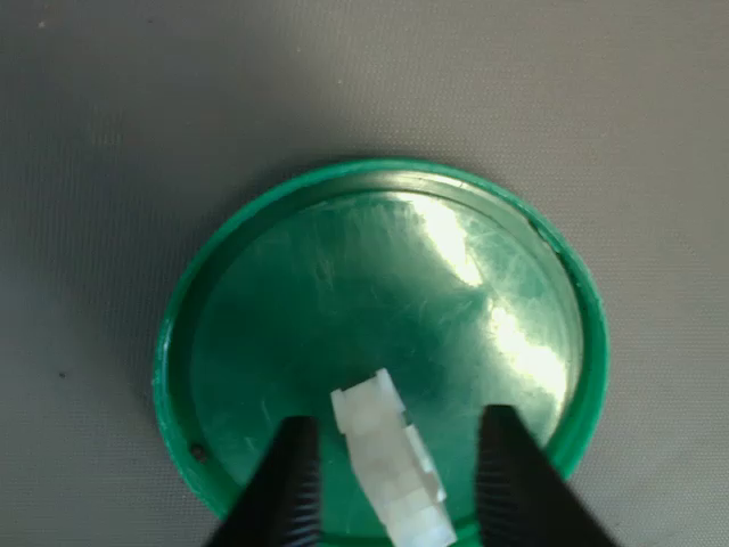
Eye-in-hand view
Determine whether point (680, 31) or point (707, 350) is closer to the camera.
point (680, 31)
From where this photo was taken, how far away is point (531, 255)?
0.130 m
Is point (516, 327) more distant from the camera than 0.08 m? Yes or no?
yes
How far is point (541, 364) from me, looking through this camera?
0.137 m
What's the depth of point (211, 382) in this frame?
0.133 m
